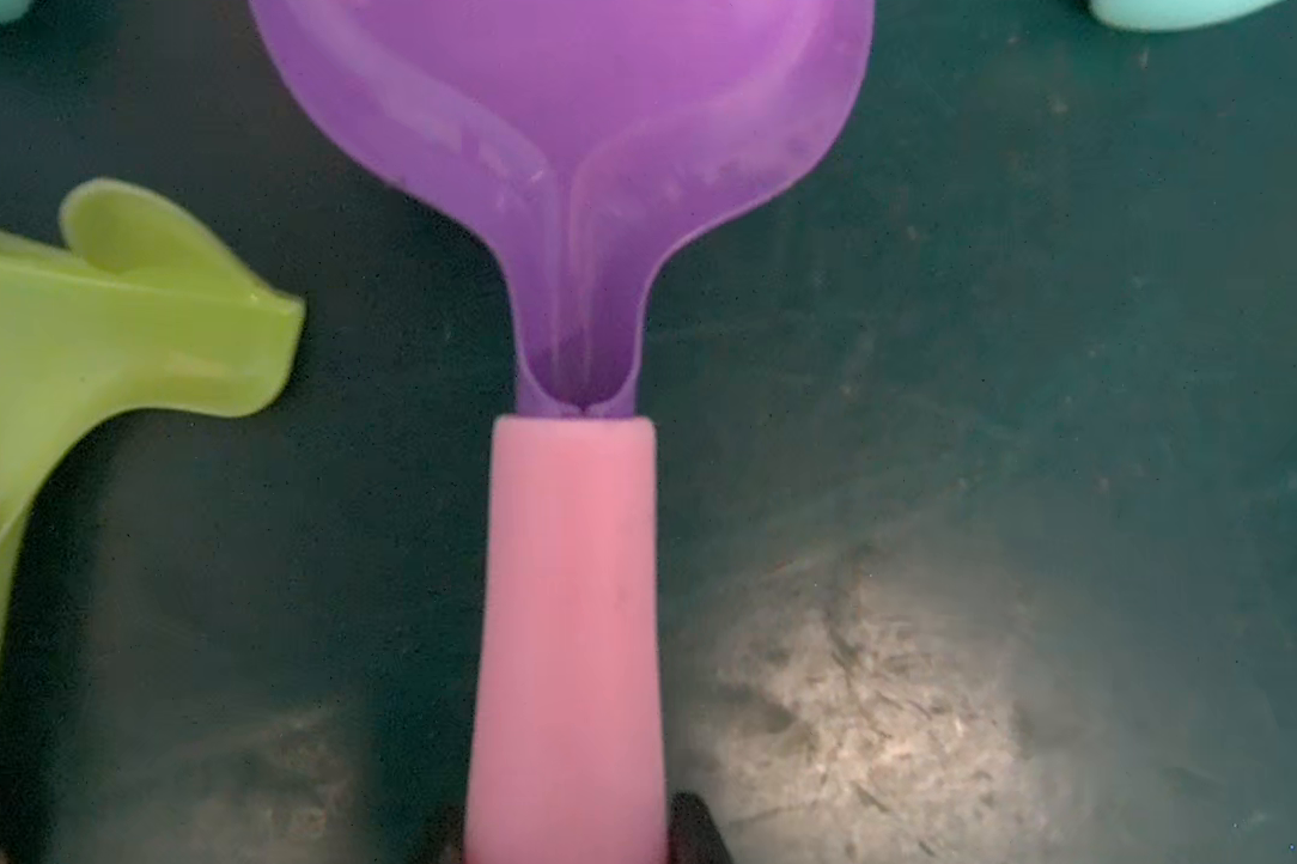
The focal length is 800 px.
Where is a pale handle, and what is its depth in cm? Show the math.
Location: (564, 814)
Edge pixels: (476, 716), (661, 716)
Size in the image = 661 − 476 = 185 px
True size ≈ 1.8 cm
Depth = focal length × true size ÷ size in the image = 800 × 1.8 ÷ 185 = 7.8 cm
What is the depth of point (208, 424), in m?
0.111
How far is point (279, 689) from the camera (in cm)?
11.1
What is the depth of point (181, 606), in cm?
11.1
